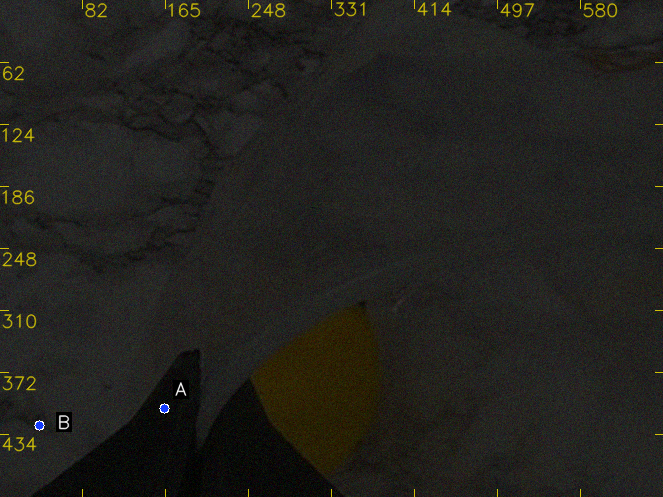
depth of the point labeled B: 40.3 centimeters
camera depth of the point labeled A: 11.2 centimeters
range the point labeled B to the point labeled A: 32.3 centimeters
